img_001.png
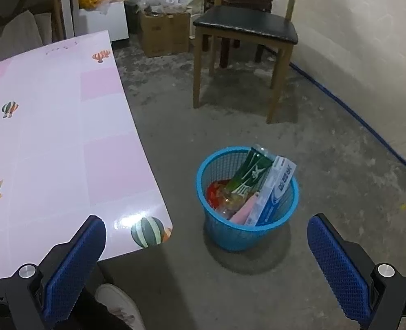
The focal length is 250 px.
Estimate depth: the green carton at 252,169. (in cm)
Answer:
60.1 centimetres
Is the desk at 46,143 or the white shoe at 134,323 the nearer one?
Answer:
the desk
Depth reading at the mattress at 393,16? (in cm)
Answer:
75.8 centimetres
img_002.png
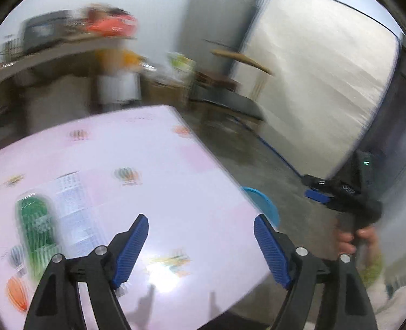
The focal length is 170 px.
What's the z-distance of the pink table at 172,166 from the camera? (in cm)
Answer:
37.0 centimetres
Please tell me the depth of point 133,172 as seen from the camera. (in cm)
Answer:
32.9 centimetres
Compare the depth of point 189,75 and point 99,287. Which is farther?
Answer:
point 189,75
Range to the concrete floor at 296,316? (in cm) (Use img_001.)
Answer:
55.3 centimetres
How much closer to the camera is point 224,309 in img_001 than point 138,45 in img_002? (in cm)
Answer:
89.9 centimetres
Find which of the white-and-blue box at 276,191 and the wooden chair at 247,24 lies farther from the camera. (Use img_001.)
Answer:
the wooden chair
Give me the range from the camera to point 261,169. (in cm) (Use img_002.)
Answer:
124.5 centimetres
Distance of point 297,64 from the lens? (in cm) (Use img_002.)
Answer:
109.1 centimetres
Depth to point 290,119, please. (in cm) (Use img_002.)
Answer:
128.7 centimetres
